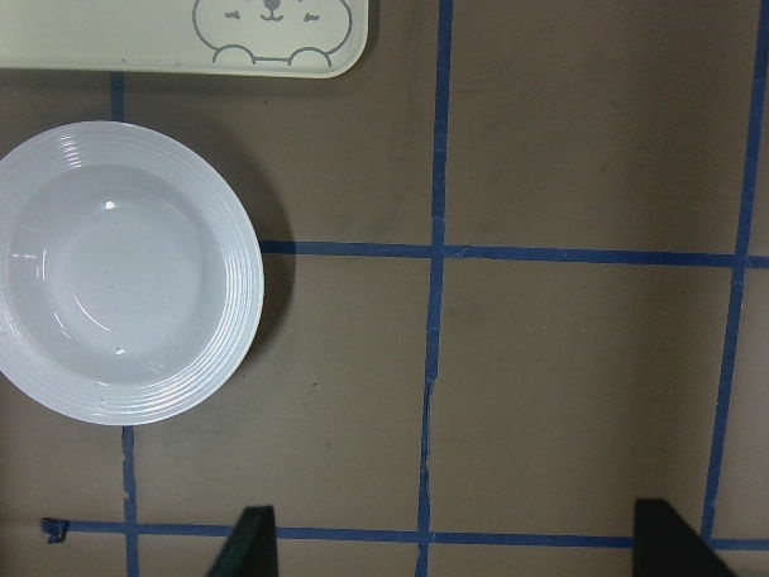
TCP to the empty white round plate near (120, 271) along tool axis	29.7 centimeters
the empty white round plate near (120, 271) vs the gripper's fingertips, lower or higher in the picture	higher
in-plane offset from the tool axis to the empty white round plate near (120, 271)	23.4 centimeters left, 5.6 centimeters up
